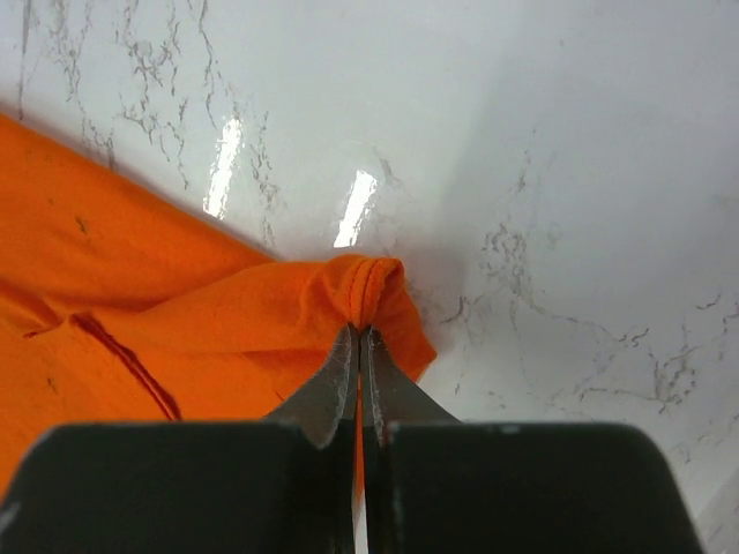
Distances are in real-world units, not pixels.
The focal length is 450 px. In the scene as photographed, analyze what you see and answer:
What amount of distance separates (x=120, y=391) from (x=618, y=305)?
9.85 inches

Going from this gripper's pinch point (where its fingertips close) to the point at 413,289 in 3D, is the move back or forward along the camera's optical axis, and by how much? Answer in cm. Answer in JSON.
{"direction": "forward", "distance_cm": 2.8}

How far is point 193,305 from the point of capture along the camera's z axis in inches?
8.15

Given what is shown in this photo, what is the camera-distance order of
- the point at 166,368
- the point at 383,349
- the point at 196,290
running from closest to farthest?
the point at 383,349, the point at 196,290, the point at 166,368

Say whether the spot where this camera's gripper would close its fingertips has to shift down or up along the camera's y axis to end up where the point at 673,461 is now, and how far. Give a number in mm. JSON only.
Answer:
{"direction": "down", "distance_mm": 41}

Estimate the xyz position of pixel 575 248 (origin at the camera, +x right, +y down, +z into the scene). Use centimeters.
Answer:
(7.0, -1.0, 15.1)

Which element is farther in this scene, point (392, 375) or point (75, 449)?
point (392, 375)

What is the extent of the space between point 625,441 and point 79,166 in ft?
0.87

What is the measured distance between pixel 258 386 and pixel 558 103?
16.9 cm

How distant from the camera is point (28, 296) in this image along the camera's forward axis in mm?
263

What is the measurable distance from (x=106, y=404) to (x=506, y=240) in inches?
9.56

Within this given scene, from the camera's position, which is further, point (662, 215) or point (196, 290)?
point (196, 290)

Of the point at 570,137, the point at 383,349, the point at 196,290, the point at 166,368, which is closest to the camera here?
the point at 383,349

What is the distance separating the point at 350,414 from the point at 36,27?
0.28 metres

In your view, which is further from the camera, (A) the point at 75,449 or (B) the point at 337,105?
(B) the point at 337,105

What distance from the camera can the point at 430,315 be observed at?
0.18m

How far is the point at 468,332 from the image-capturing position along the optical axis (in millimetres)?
171

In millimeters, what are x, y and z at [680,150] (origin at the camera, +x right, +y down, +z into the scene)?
(94, -38, 134)

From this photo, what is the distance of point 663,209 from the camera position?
13.8 centimetres

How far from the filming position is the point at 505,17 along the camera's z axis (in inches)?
5.76

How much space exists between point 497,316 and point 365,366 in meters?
0.07

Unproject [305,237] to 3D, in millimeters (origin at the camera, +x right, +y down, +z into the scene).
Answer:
(-26, -17, 192)

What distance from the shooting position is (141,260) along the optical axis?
0.734 feet

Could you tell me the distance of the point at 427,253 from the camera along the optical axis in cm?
17.2

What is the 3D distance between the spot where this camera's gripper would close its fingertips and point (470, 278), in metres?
0.05

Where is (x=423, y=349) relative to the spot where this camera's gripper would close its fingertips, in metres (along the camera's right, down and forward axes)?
(0.024, 0.007, 0.027)

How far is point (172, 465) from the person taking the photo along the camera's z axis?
0.03m
